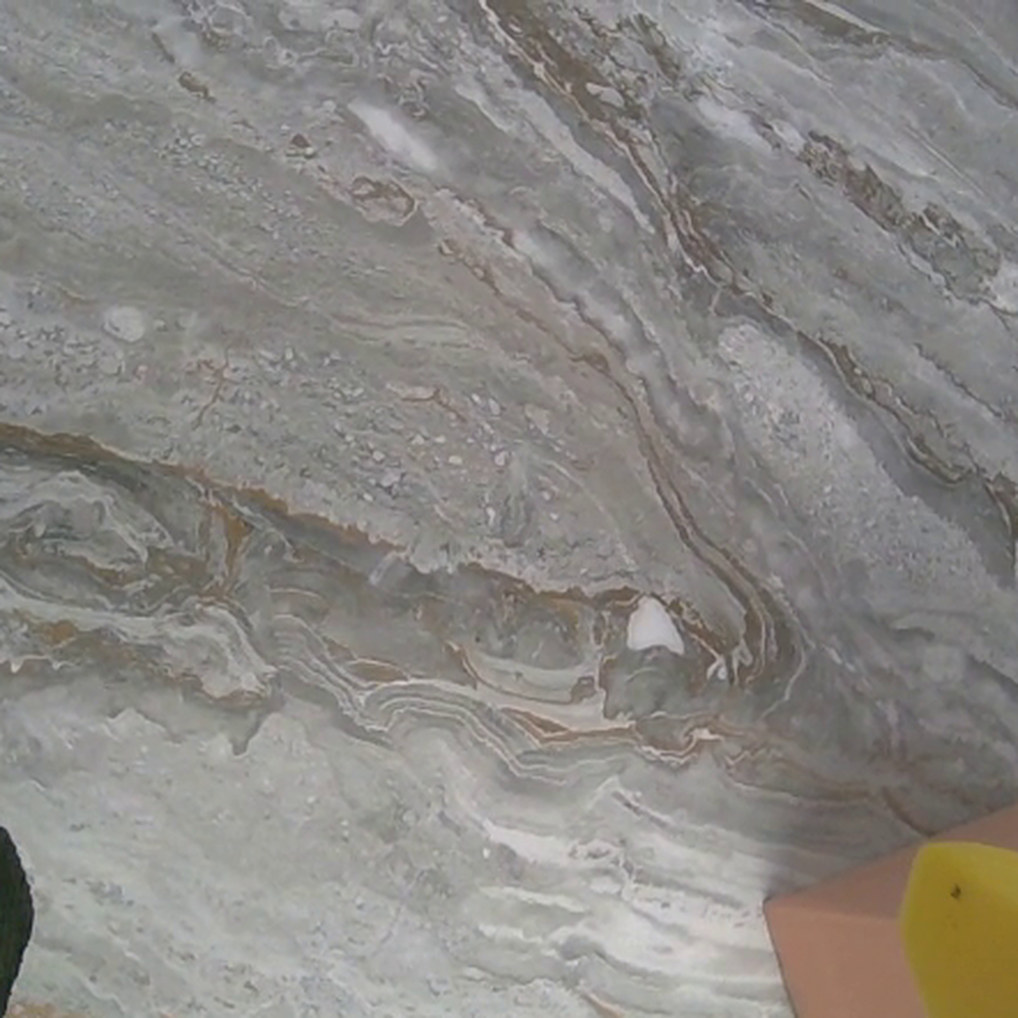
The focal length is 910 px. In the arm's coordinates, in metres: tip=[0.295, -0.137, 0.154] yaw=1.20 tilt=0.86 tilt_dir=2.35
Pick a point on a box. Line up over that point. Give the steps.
Box: pixel (844, 945)
Spot straight below the gripper: (207, 868)
Gap right in the image ≈ 0.170 m
Gap up in the image ≈ -0.022 m
Image right, in the arm's axes = (cos(yaw), sin(yaw)) = (cos(1.20), sin(1.20)) = (0.362, 0.932)
Image up, in the arm's axes = (-sin(yaw), cos(yaw)) = (-0.932, 0.362)
Move = gap right · image right + gap up · image up = 0.170 · (0.362, 0.932) + (-0.022) · (-0.932, 0.362) = (0.082, 0.150) m
Target = tip + move = (0.295, -0.137) + (0.082, 0.150) = (0.377, 0.013) m
Distance to move = √(0.082² + 0.150²) = 0.171 m
Lined up before the move (within 0.02 m)? 0.171 ≥ 0.02, so no
